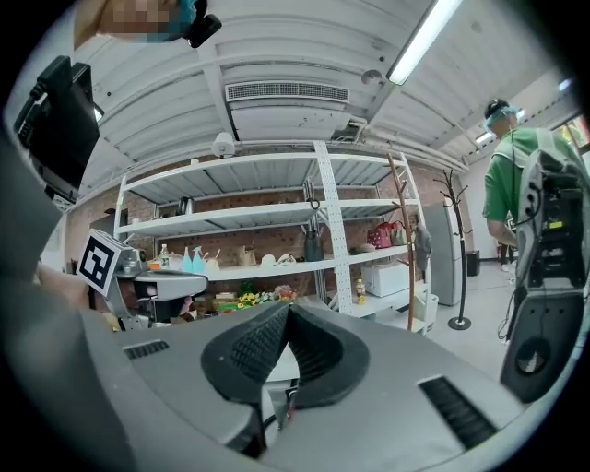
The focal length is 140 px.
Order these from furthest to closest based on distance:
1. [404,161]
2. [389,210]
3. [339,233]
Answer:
[389,210] > [404,161] > [339,233]

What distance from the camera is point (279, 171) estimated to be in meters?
1.235

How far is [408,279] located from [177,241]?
255.3cm

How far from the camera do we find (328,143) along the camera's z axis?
5.290 feet

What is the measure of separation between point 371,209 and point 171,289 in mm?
1597

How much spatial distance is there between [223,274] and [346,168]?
140.5 centimetres

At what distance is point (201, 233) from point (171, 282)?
1541 mm

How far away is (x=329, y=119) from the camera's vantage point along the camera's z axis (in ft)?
4.271

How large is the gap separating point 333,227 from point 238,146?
152.3 cm

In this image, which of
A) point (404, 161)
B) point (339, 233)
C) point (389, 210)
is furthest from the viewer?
point (389, 210)

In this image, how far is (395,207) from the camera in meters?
1.363

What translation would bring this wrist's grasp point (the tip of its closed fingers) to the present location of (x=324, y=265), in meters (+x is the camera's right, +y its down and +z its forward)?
(0.221, 0.151, 0.807)

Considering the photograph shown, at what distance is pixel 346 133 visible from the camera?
5.403 ft

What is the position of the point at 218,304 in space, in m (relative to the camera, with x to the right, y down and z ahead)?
(-0.692, 0.645, 1.135)

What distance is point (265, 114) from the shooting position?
3.871ft

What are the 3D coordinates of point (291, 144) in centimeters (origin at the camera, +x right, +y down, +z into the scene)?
(-0.5, -115.7, 157.5)

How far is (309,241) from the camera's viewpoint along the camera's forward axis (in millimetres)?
978

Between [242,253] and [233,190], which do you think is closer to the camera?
[242,253]

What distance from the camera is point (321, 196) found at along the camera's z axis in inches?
64.34

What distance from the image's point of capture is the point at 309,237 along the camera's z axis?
987mm

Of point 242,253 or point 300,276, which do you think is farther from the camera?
point 300,276

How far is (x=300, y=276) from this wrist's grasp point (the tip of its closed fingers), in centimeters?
150.0

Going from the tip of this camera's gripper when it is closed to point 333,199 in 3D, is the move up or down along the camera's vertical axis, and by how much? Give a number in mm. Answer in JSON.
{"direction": "up", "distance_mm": 318}

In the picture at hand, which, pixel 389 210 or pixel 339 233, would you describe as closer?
pixel 339 233

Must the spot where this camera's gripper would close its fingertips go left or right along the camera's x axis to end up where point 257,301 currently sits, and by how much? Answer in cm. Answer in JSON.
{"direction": "left", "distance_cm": 27.9}

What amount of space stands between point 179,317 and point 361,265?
188.2 cm

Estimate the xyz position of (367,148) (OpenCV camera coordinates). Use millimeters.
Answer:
(1130, -1308, 1748)
